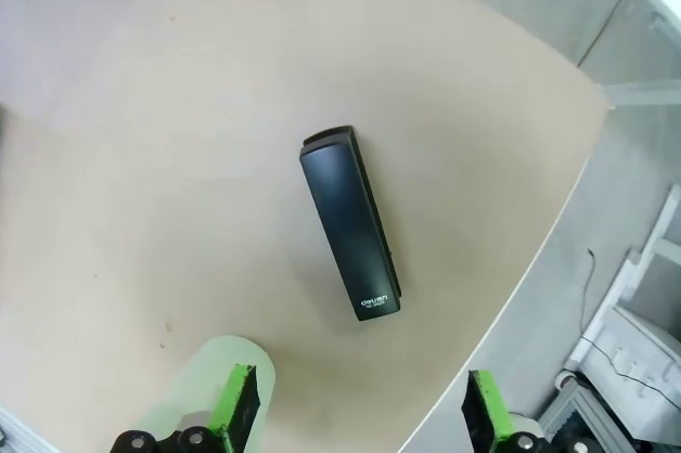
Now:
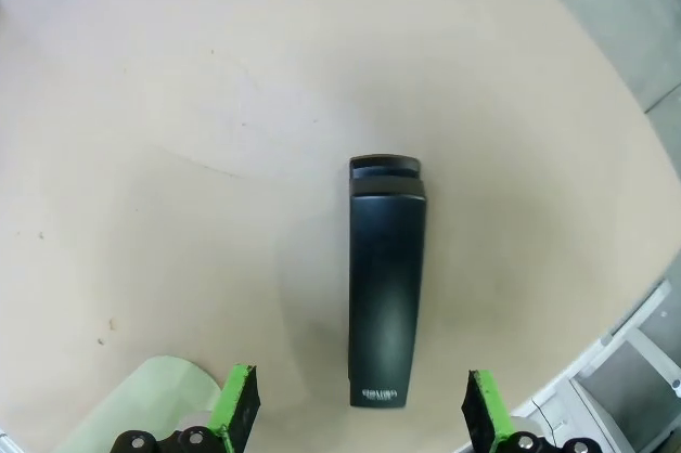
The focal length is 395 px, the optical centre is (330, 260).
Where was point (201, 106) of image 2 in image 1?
[192, 140]
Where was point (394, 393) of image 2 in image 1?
[384, 297]
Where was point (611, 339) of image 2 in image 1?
[640, 257]
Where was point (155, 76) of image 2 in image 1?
[153, 129]
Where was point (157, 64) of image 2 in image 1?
[152, 120]
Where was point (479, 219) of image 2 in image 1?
[412, 153]
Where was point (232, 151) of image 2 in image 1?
[223, 164]
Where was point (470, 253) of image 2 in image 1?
[414, 180]
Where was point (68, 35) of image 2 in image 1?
[77, 119]
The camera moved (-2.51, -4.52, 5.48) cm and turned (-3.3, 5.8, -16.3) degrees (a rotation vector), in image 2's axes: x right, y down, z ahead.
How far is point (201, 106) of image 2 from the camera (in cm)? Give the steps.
Same point in image 1: (192, 140)
Lens distortion: too large to triangulate
Depth ≈ 17.7 cm
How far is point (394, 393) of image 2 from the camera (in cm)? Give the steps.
Same point in image 1: (384, 297)
Lens distortion: too large to triangulate
Depth ≈ 17.2 cm
